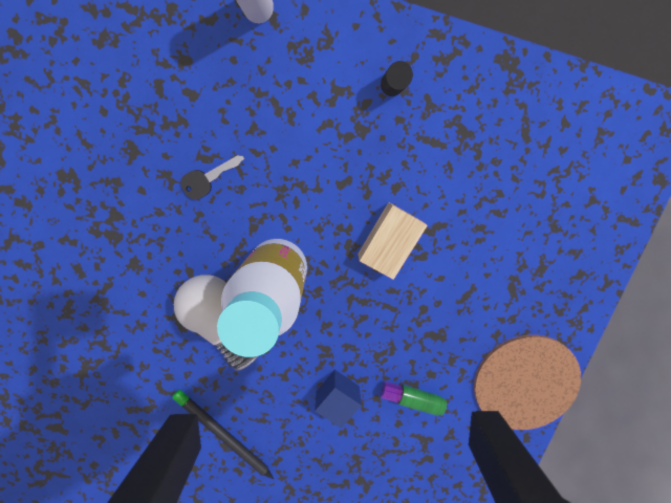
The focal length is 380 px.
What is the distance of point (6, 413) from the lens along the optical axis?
1.044ft

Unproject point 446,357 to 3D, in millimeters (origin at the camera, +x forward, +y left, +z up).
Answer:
(309, -90, -87)

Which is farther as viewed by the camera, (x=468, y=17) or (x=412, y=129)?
(x=468, y=17)

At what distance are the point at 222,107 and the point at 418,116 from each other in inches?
5.34

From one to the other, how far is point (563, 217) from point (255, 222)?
0.229 m

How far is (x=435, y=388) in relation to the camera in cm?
31.6

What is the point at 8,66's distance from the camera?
0.253 m

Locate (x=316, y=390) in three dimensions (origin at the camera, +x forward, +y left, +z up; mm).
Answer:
(316, 16, -116)

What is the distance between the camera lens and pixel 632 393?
532mm

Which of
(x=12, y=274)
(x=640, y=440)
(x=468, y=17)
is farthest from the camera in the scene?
(x=468, y=17)

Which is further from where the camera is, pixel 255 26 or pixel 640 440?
pixel 640 440

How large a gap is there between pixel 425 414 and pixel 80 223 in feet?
1.021

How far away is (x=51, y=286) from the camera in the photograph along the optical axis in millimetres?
291

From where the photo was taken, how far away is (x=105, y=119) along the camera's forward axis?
0.262 m

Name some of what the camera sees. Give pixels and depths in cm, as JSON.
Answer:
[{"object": "key", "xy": [203, 179], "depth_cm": 26.9}, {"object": "plug", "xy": [414, 398], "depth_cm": 30.3}, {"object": "cap", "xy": [396, 79], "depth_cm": 23.1}, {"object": "bulb", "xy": [206, 312], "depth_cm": 25.5}, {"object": "bottle", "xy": [262, 298], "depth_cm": 19.0}, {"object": "pen", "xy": [221, 433], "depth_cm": 31.6}]

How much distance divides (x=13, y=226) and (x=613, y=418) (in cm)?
74.3

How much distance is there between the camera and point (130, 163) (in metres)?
0.270

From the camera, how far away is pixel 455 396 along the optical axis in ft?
1.045
